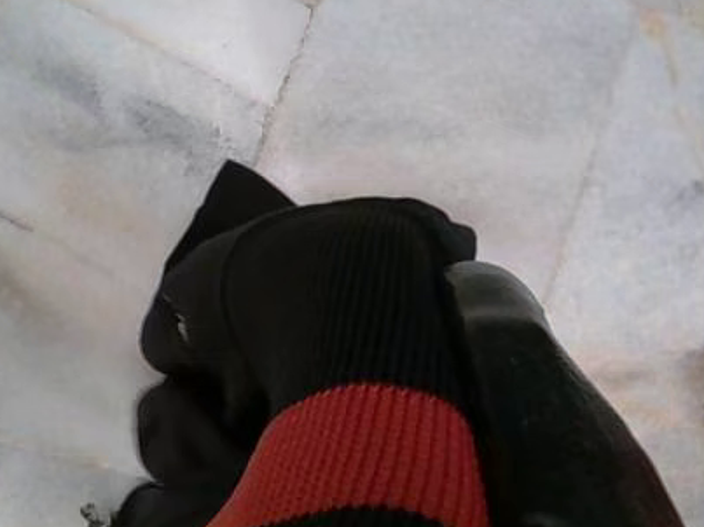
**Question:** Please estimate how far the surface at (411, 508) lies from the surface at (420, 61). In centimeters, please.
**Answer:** Around 69.5 centimeters, point to point.

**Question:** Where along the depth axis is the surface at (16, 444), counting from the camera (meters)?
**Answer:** About 0.603 meters from the camera.

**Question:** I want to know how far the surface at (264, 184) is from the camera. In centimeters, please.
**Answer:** That's 67.1 centimeters.

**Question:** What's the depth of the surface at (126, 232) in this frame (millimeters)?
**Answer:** The depth is 645 millimeters.

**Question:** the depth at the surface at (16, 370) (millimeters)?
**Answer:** 611 millimeters, roughly.

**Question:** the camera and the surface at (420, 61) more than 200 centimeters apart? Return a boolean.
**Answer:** false

